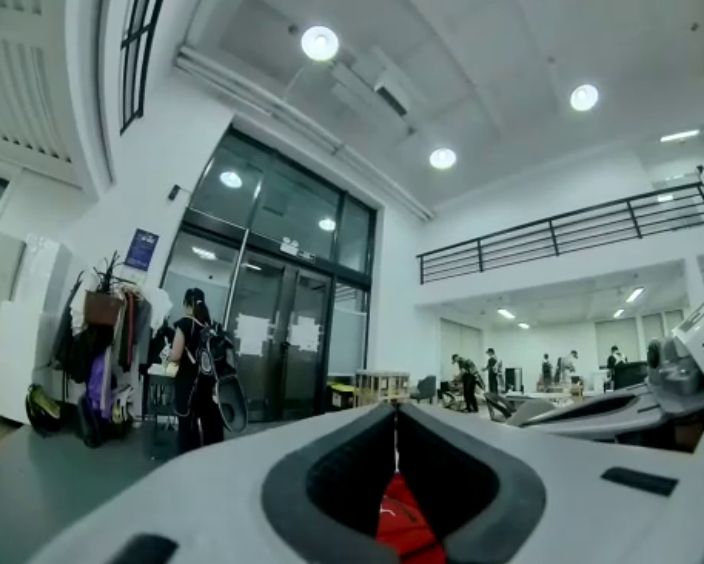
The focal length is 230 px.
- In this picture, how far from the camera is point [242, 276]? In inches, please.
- 128.9 inches
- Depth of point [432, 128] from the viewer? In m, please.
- 3.686 meters
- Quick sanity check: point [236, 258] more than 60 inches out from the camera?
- Yes
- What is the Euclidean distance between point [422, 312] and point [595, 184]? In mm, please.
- 4483 millimeters
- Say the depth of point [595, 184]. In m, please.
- 2.705 meters
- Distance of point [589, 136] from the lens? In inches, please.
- 101.2 inches
